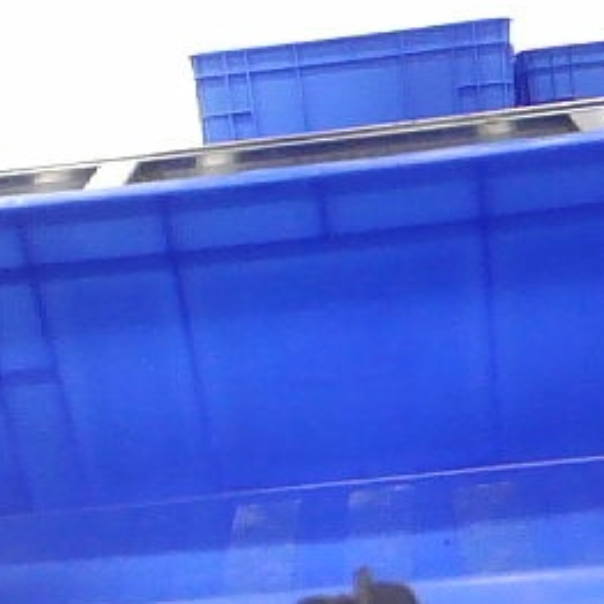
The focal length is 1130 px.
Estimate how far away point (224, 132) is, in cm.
157.1
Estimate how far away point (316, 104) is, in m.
1.563
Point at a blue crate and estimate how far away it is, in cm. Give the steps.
Position in the image: (429, 70)
Endpoints: (199, 100), (510, 62)
Size in the image = √((510 - 199)² + (100 - 62)²) = 313 px
True size ≈ 42.9 cm
Distance = focal length · true size / size in the image = 1130 · 42.9 / 313 = 154.9 cm
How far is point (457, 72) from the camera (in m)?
1.553
